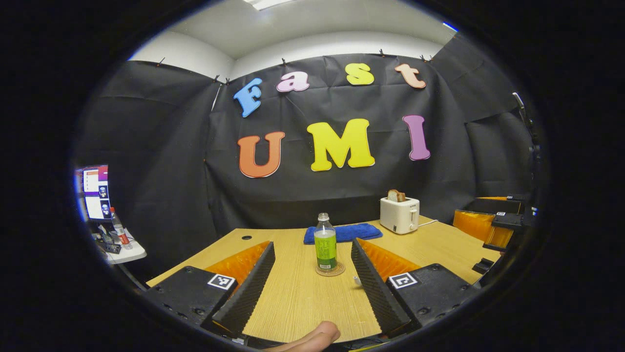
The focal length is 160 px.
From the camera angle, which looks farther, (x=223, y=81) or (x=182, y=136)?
(x=223, y=81)

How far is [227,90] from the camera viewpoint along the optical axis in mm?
862

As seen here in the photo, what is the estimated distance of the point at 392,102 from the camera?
2.364 feet

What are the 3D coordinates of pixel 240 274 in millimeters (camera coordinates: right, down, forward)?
(-51, 77, 83)

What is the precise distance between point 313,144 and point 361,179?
0.299 metres

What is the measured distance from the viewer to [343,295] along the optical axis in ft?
0.787

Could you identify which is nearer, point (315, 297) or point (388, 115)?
point (315, 297)

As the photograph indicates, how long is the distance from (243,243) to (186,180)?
0.519 meters

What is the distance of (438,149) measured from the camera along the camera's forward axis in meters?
0.663

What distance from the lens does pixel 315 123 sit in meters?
0.742

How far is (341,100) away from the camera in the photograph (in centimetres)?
74.2

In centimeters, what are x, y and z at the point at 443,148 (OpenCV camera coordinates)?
(74.6, -19.8, 64.4)

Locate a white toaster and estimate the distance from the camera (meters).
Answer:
[399,215], 0.528 meters

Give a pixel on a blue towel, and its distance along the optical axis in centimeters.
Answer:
(343, 232), 57.6 centimeters

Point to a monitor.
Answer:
(95, 190)

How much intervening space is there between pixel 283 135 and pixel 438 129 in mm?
901

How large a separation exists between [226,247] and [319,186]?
517mm

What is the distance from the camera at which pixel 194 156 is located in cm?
72.0

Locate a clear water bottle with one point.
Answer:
[325,242]

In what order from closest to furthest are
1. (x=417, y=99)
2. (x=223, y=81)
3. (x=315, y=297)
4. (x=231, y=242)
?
(x=315, y=297), (x=231, y=242), (x=417, y=99), (x=223, y=81)

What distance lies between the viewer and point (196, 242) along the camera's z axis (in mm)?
624

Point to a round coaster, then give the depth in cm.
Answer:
(339, 269), 35.4 cm
